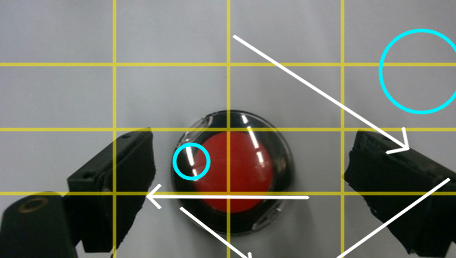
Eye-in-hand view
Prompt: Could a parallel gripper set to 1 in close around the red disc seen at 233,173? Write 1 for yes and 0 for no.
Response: 0

